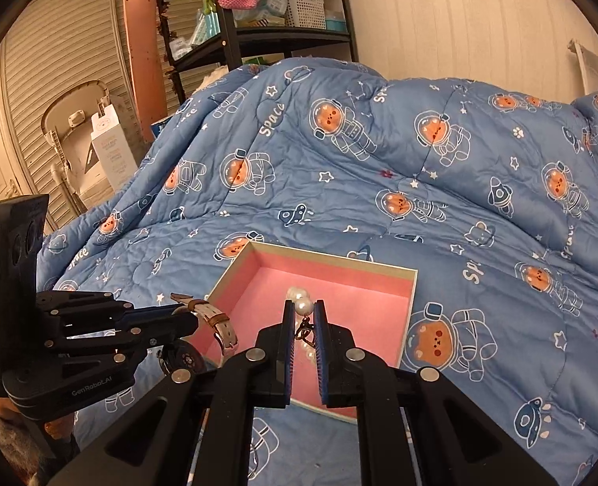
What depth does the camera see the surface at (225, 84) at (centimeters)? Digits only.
50.9
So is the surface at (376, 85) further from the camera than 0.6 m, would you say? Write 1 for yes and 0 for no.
0
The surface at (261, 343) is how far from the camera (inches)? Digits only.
3.5
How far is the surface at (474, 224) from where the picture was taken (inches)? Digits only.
12.3
